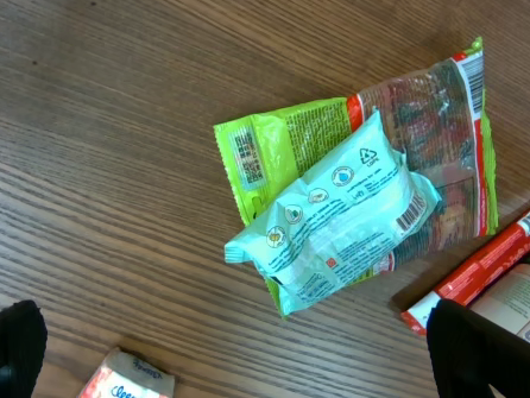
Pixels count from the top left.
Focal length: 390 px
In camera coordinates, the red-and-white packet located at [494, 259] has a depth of 29.0 centimeters.
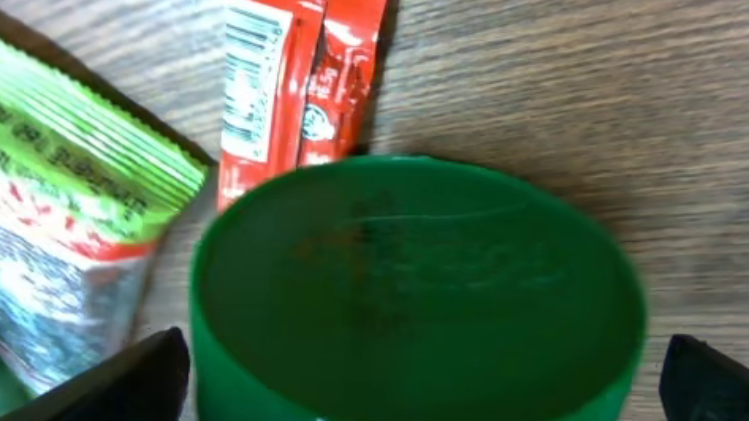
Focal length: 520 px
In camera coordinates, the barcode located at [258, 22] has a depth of 10.4 centimeters.
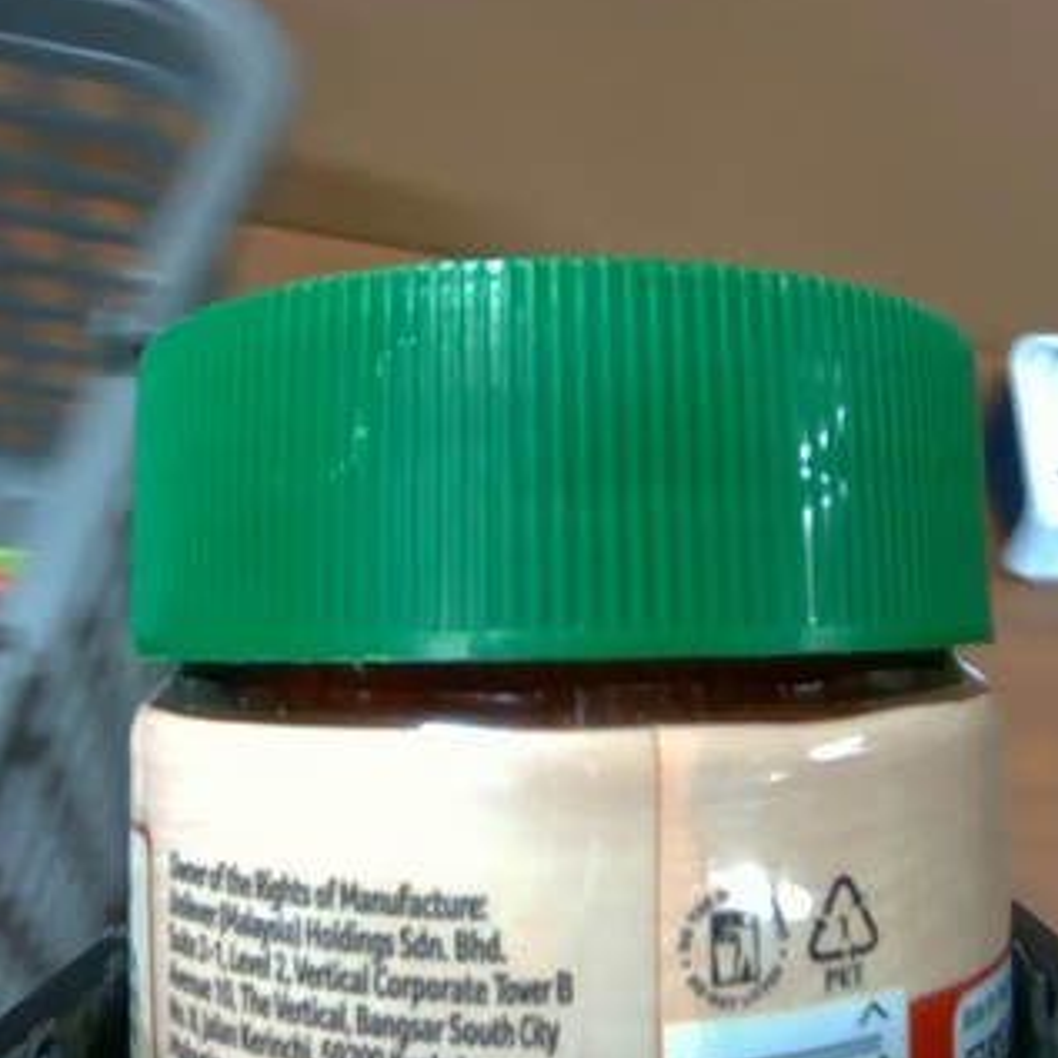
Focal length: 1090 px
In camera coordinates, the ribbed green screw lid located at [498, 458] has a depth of 6.3 centimeters.
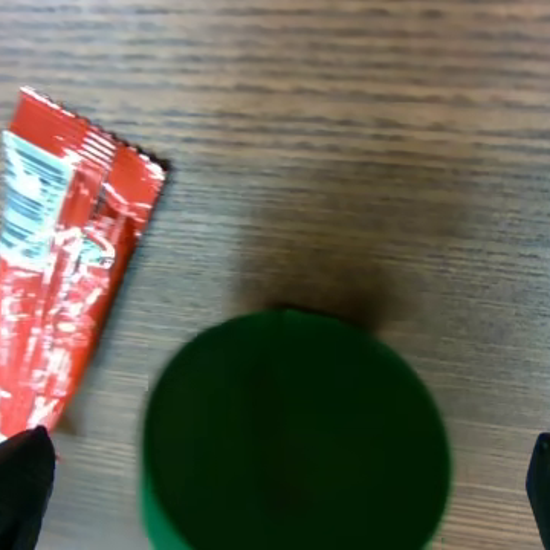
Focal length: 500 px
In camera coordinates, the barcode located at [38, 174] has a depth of 11.0 centimeters.
